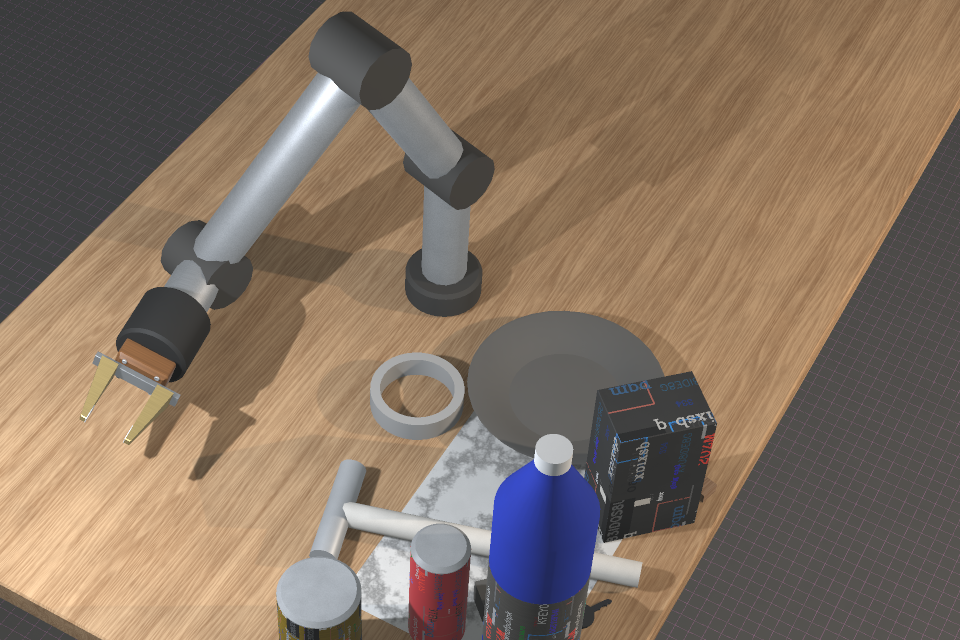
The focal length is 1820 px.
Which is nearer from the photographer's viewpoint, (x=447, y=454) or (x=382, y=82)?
(x=382, y=82)

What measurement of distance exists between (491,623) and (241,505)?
1.028ft

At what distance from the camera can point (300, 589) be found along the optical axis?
5.184 feet

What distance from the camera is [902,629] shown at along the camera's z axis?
2660mm

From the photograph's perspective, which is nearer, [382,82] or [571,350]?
[382,82]

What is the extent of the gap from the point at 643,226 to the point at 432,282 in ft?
0.892

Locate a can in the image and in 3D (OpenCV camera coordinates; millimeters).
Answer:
(438,583), at (-36, 229, 1585)

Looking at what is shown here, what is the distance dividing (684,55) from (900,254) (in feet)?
3.470

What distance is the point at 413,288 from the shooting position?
1932 millimetres

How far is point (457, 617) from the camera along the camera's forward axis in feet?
5.371

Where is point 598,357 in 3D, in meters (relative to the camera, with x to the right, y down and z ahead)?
(0.124, 0.039, 1.911)

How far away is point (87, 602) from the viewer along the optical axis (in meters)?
1.690

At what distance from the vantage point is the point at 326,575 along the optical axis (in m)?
1.591

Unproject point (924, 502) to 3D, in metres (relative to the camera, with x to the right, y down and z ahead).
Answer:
(0.687, 0.282, 2.817)

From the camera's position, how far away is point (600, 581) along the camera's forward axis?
1.732 m

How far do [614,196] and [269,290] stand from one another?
0.414m

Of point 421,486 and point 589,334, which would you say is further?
point 589,334

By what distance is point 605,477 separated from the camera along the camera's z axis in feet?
5.616
